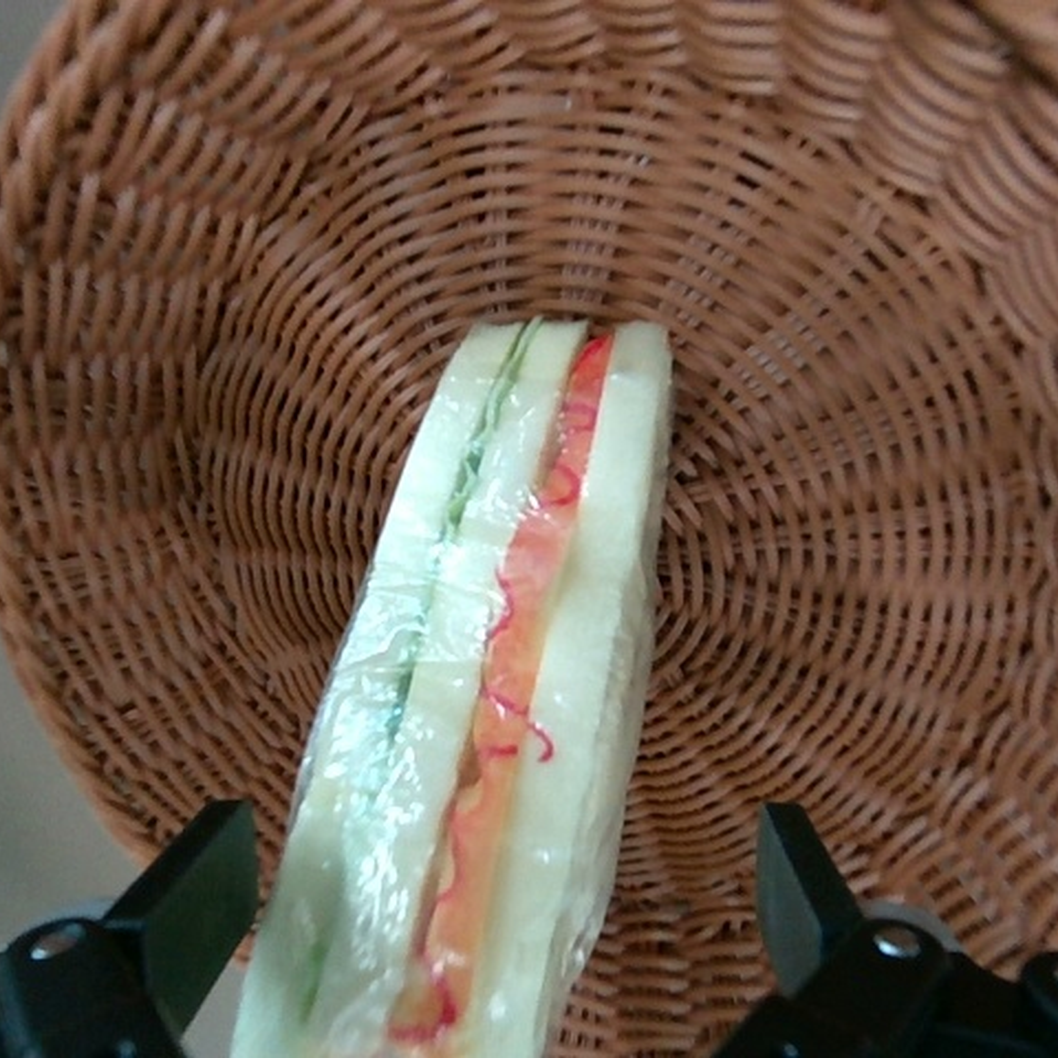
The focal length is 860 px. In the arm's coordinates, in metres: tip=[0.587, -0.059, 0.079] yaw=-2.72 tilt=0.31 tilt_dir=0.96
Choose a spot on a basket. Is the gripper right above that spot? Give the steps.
Basket: pixel (946, 243)
Where the gripper would land: (513, 814)
Error right in the image ≈ 0.074 m
Error up in the image ≈ 0.104 m
Image right, in the arm's axes = (cos(yaw), sin(yaw)) = (cos(-2.72), sin(-2.72)) = (-0.912, -0.409)
Image up, in the arm's axes = (-sin(yaw), cos(yaw)) = (0.409, -0.912)
Move = error right × image right + error up × image up = 0.074 × (-0.912, -0.409) + 0.104 × (0.409, -0.912) = (-0.025, -0.125) m
Target = tip + move = (0.587, -0.059) + (-0.025, -0.125) = (0.562, -0.184) m
Distance to move = √((-0.025)² + (-0.125)²) = 0.127 m
Lined up (within 0.02 m)? 0.127 ≥ 0.02, so no
